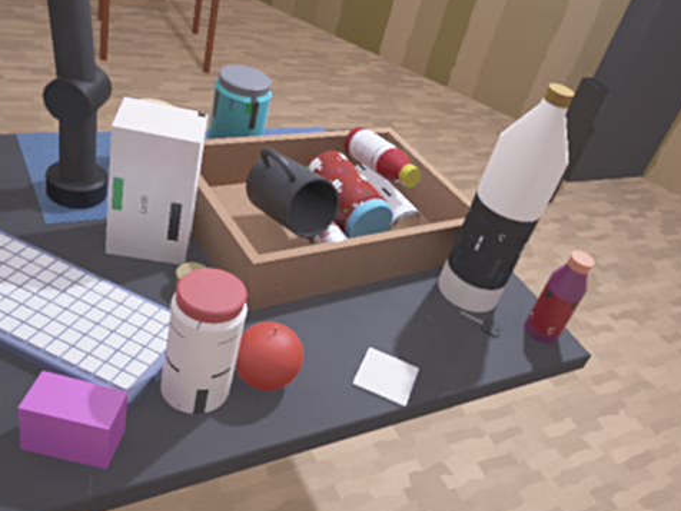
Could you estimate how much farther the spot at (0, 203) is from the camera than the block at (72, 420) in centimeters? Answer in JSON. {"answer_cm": 27.9}
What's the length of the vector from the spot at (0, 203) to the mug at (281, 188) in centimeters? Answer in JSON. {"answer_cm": 34.3}
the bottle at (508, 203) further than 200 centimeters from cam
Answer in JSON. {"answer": false}
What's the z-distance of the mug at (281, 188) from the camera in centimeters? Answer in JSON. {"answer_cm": 85.7}
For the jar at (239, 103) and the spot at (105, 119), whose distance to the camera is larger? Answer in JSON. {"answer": "spot at (105, 119)"}
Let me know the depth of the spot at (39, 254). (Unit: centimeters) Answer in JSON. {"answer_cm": 78.1}
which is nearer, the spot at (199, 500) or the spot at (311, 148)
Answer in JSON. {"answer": "spot at (311, 148)"}
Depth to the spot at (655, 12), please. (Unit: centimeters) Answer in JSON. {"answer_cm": 234.0}
